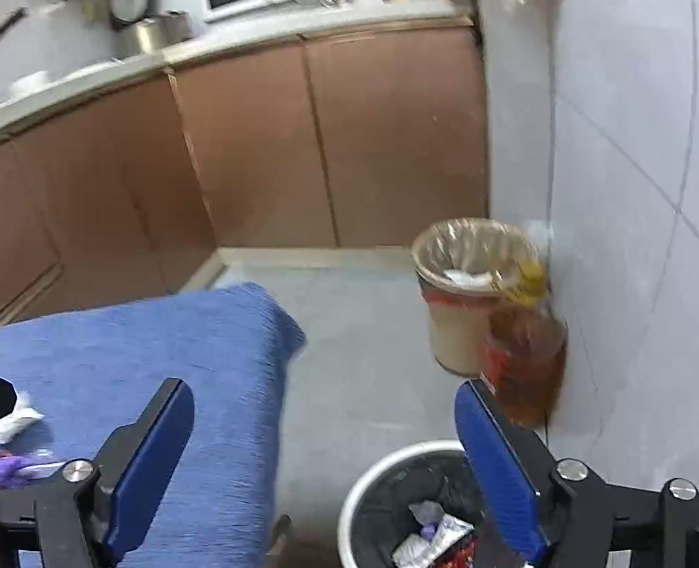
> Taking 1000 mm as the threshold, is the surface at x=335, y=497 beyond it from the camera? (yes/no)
no
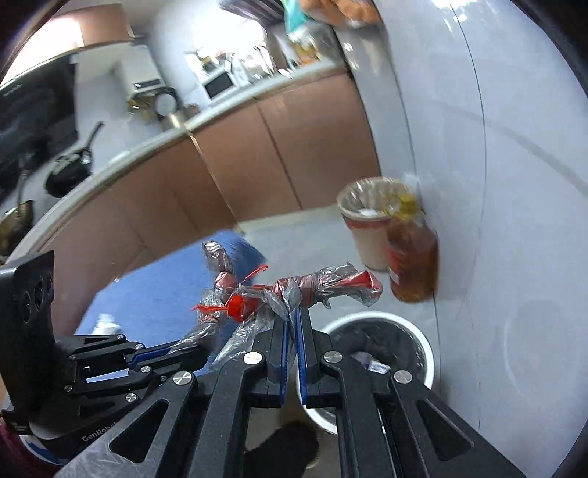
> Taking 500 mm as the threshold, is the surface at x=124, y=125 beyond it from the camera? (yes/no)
yes
